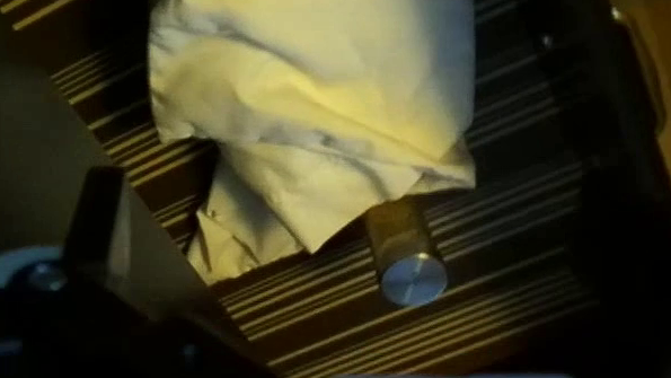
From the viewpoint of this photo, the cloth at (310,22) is 46 cm away.
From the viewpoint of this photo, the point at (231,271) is 65 cm away.
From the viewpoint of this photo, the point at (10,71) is 32 cm away.
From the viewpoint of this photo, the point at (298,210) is 53 cm away.
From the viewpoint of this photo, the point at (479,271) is 69 cm away.
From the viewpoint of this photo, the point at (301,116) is 48 cm away.
